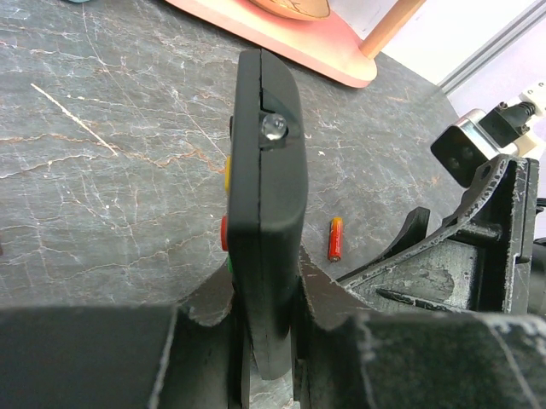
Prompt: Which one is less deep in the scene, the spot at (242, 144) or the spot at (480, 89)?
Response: The spot at (242, 144)

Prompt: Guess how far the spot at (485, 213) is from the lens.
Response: 0.158 metres

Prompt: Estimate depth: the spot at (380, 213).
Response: 0.366 metres

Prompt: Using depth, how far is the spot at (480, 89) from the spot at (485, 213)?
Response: 0.758 metres

